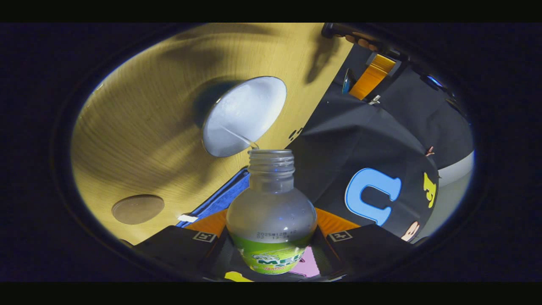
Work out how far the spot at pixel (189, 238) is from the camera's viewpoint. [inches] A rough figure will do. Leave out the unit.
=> 3
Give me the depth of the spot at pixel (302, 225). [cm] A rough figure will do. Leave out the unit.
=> 8
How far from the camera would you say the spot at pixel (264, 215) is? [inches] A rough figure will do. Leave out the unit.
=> 3
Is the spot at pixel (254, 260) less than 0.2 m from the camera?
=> Yes
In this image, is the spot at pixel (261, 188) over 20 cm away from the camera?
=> No
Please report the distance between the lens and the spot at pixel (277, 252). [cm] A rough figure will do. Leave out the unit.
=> 8
